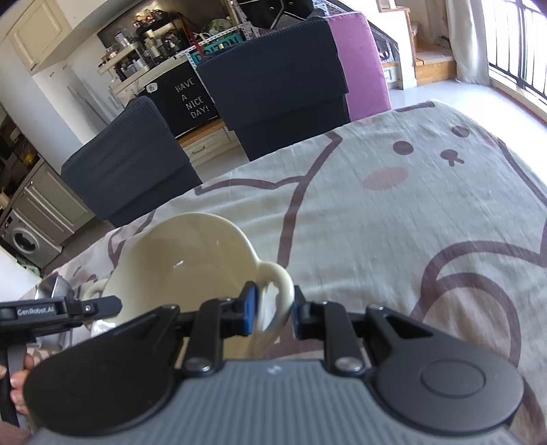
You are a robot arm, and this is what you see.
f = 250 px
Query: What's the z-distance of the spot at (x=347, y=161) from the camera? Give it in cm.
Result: About 26.4 cm.
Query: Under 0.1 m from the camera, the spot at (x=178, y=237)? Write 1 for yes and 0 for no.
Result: 0
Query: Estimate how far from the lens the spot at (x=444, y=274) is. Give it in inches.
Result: About 6.3 in.
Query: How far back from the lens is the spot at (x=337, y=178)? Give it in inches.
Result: About 10.0 in.
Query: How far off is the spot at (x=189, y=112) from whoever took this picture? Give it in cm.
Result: About 163.3 cm.
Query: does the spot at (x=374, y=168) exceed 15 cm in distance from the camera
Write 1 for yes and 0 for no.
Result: 1
